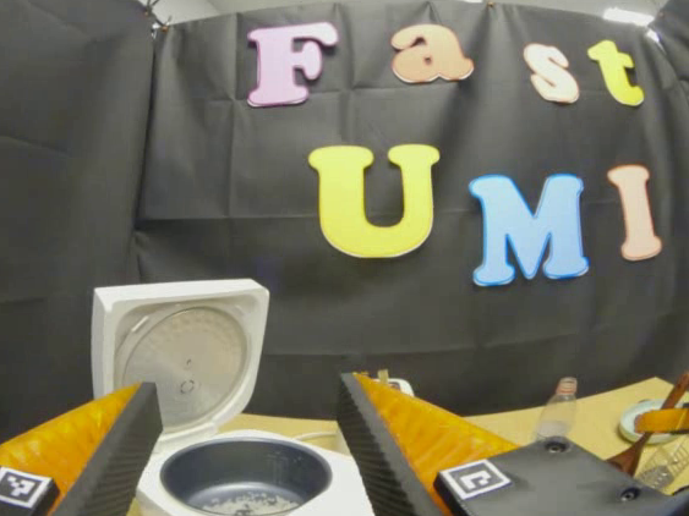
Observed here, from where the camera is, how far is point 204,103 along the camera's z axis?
109.1 centimetres

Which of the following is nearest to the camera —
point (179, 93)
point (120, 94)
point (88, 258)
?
point (88, 258)

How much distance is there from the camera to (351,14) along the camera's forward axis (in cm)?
108.2

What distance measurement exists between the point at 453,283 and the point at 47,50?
1246mm

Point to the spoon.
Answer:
(670, 404)

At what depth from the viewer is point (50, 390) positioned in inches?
27.38

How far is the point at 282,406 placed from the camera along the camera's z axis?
979mm

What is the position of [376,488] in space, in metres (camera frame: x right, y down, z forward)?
(0.015, 0.077, 0.098)

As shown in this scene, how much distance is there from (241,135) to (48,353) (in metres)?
0.876

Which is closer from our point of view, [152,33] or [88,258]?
[88,258]

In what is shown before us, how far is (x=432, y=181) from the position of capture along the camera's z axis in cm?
100.3

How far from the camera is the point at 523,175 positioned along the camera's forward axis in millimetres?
982

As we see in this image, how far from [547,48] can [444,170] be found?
2.169 feet

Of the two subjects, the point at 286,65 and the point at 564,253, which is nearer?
the point at 564,253

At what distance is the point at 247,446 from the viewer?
52.8 cm

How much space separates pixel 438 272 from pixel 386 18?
3.017 ft

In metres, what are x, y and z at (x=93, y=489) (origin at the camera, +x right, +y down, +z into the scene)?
(-0.055, 0.070, 0.067)

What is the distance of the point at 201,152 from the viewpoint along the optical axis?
1073 millimetres
